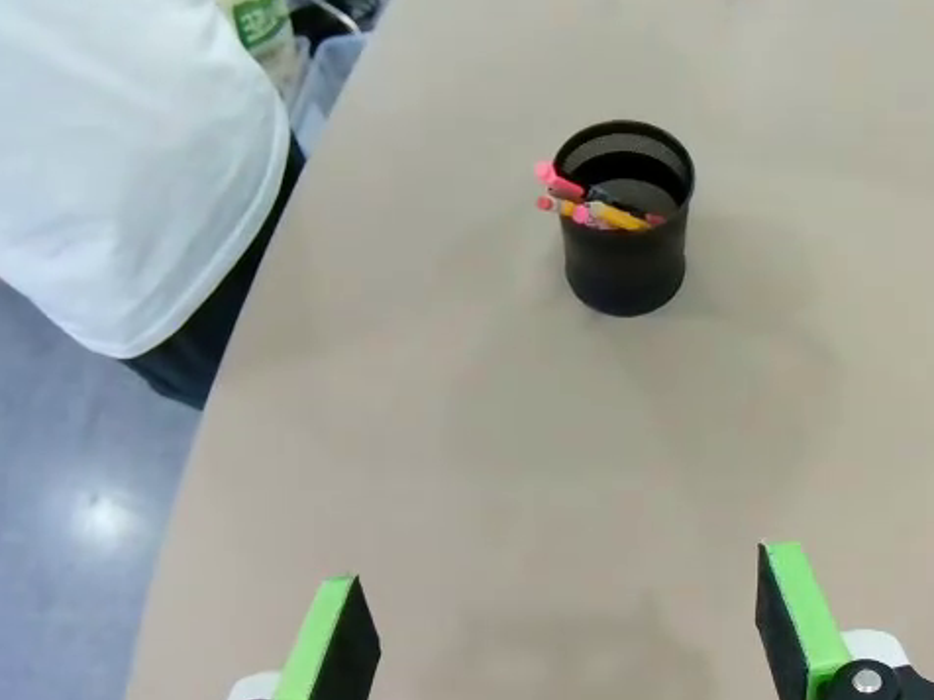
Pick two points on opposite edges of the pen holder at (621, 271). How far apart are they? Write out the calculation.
Real size ~ 12.4 cm
Edge pixels: (623, 122), (623, 314)
Size in pixels = 314 - 122 = 192 px
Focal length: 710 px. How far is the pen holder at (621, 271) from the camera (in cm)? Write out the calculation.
Distance from the camera = focal length * real size / size in pixels = 710 * 12.4 / 192 = 45.9 cm
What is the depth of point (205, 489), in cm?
45.9
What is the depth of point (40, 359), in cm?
170.7
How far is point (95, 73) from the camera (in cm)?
43.7
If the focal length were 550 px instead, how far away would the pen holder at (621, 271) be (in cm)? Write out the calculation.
Distance from the camera = focal length * real size / size in pixels = 550 * 12.4 / 192 = 35.5 cm
